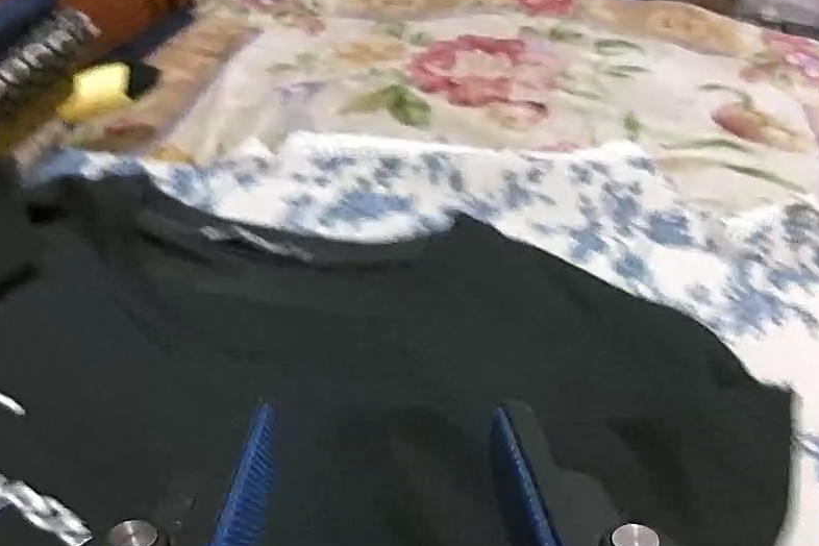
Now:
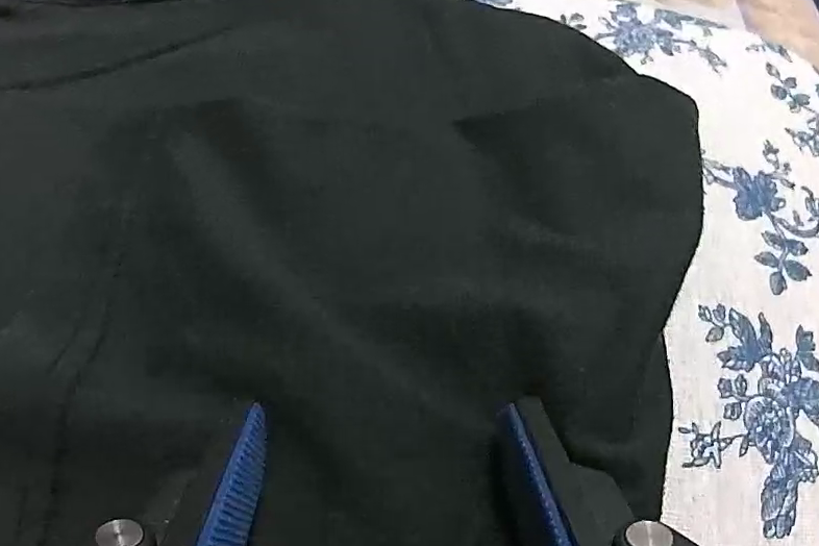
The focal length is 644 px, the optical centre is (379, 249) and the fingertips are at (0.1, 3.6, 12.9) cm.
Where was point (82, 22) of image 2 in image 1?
[273, 285]
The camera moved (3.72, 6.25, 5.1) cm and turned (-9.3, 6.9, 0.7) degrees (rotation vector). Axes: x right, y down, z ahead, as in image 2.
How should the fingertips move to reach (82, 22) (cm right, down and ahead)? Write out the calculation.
Match in image 1: (273, 285)
Lens distortion: too large to triangulate
Depth by eye ≈ 22.9 cm
Right of the camera ≈ -12.0 cm
Down from the camera ≈ -9.2 cm
Offset = (right, down, depth) - fingertips = (-12.0, -9.2, 22.9) - (0.1, 3.6, 12.9) = (-12.1, -12.8, 10.0) cm
If I closed now, would that point be between the fingertips? no
